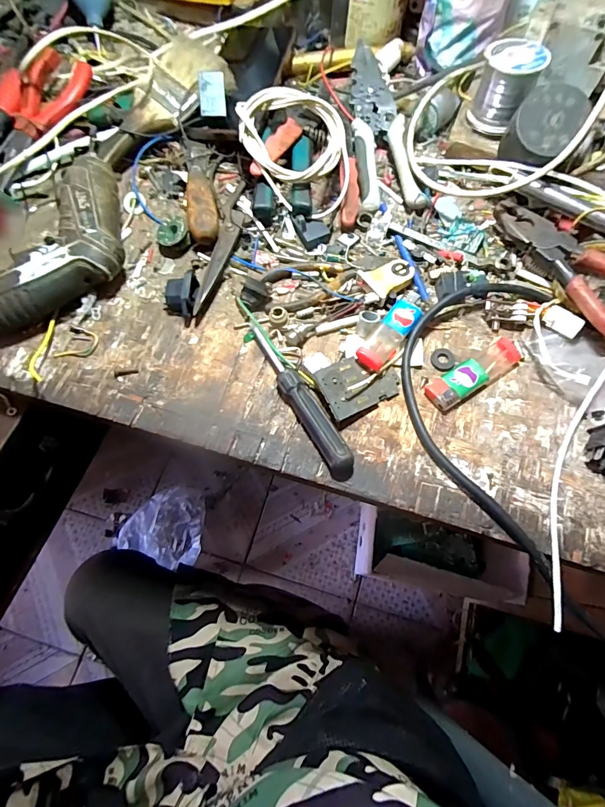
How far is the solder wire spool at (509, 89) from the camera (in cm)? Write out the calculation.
Opposite edges: (532, 40), (473, 130)
Actual size across the line of sight ≈ 9.9 cm
Size in the image = √((532 - 473)² + (130 - 40)²) = 108 px
Focal length ≈ 390 px
Distance = focal length × actual size / size in the image = 390 × 9.9 / 108 = 35.8 cm
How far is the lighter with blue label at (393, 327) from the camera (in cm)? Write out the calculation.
Opposite edges: (418, 295), (361, 366)
Actual size across the line of sight ≈ 7.3 cm
Size in the image = √((418 - 361)² + (366 - 295)²) = 91 px
Distance = focal length × actual size / size in the image = 390 × 7.3 / 91 = 31.3 cm
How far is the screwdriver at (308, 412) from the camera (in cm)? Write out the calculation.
Opposite edges: (252, 323), (350, 477)
Actual size across the line of sight ≈ 13.9 cm
Size in the image = √((350 - 252)² + (477 - 323)²) = 183 px
Distance = focal length × actual size / size in the image = 390 × 13.9 / 183 = 29.6 cm
